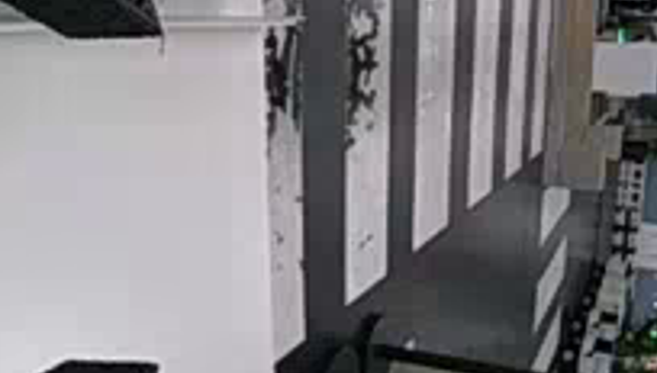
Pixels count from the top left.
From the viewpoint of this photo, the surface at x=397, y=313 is 3.263m away.
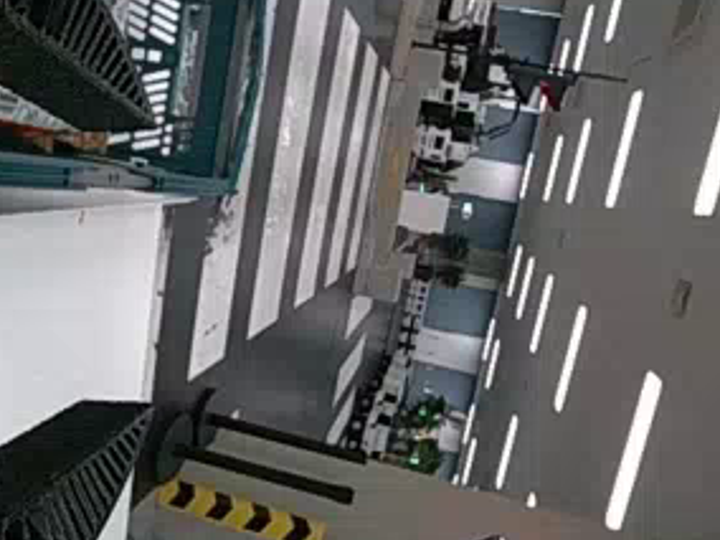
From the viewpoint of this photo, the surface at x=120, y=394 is 0.628m away.
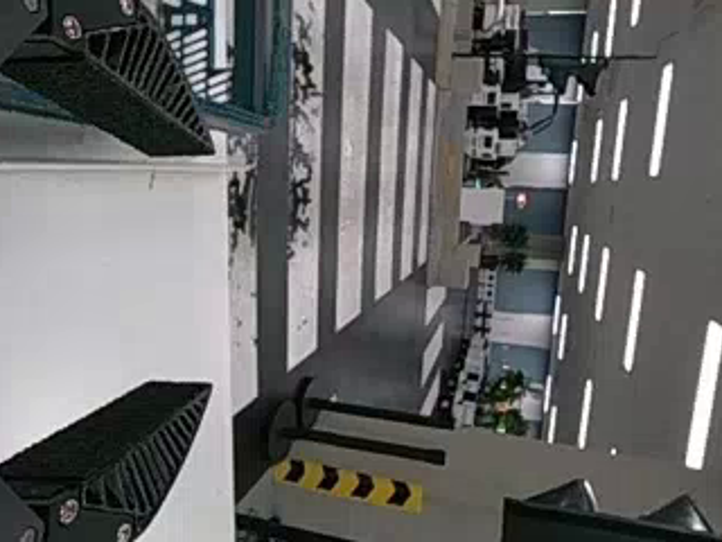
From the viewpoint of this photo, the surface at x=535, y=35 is 12.475m away.
